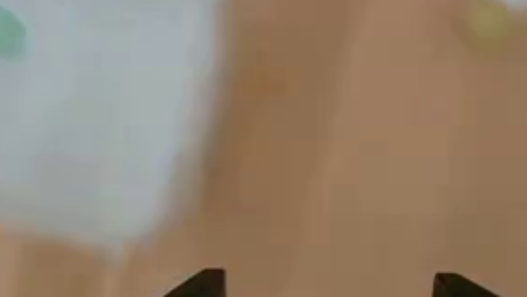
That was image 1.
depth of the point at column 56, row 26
28.7 centimeters
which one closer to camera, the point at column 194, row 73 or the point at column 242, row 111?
The point at column 194, row 73
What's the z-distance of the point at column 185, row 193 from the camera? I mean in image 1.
31.2 centimeters
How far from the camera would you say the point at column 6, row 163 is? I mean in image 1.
27.6 centimeters
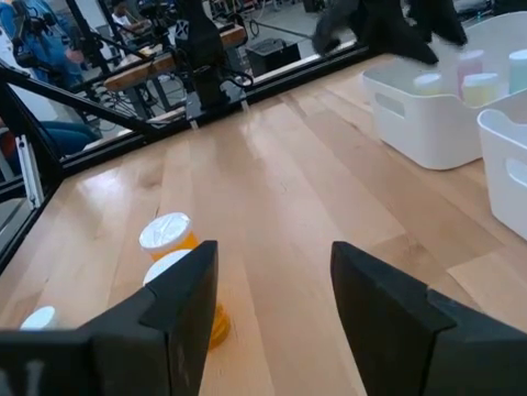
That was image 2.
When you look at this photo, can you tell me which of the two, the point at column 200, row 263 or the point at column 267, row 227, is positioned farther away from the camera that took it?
The point at column 267, row 227
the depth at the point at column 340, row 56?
67.3 centimeters
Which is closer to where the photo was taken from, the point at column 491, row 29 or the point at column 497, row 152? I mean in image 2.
The point at column 497, row 152
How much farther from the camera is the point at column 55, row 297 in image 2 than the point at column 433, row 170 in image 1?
5.8 centimeters
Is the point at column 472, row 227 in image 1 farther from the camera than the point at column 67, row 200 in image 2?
No
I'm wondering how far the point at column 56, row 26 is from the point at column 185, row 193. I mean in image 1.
10.1 centimeters
